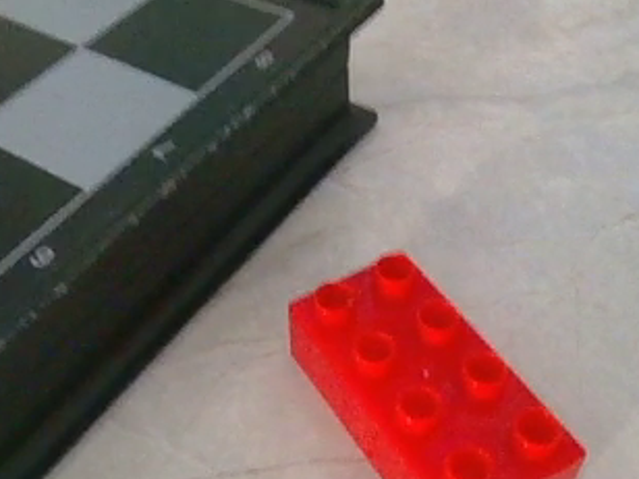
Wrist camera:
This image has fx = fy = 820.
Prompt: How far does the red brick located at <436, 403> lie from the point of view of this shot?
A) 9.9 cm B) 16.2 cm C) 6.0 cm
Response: B

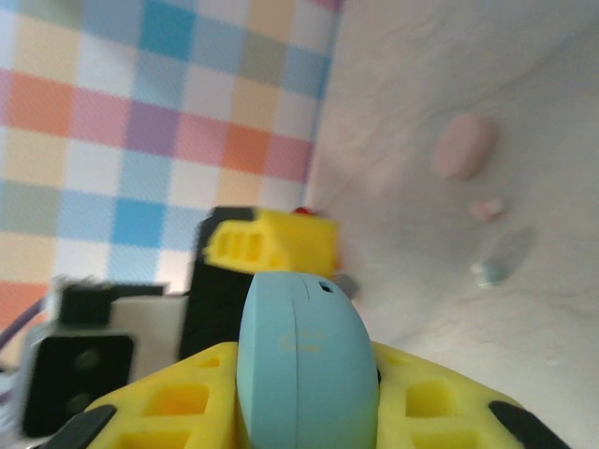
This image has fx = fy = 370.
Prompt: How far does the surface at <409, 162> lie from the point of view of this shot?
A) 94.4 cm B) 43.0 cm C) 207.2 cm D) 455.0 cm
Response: B

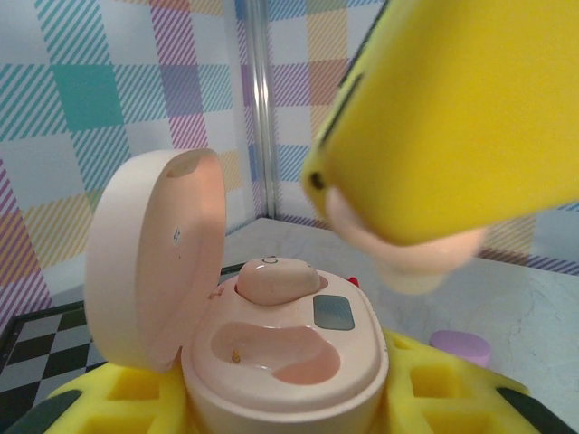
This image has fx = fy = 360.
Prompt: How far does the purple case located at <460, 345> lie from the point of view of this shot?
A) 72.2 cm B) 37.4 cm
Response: B

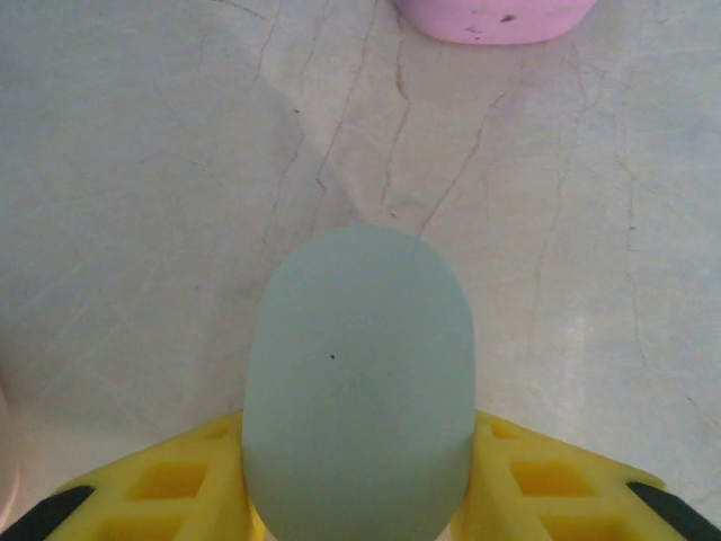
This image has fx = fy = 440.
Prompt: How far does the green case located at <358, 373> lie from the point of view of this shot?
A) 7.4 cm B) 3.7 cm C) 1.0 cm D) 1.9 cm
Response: A

